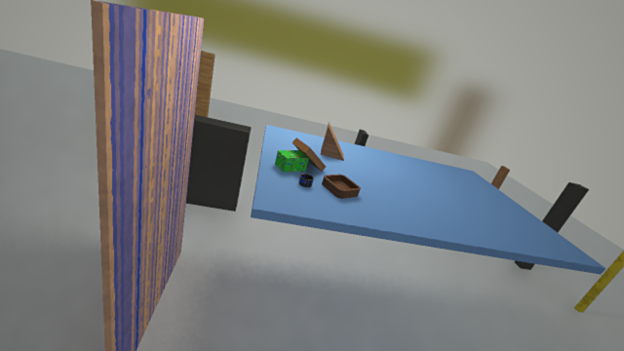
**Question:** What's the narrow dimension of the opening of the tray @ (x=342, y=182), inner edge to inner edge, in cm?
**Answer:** About 8.5 cm.

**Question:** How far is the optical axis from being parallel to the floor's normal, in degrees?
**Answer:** About 66°.

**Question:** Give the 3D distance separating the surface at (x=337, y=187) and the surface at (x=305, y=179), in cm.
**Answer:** About 10.9 cm.

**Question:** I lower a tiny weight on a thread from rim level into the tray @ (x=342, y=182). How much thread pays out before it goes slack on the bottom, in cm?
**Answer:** About 2.2 cm.

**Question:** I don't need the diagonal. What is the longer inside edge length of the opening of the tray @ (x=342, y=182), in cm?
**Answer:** About 9.5 cm.

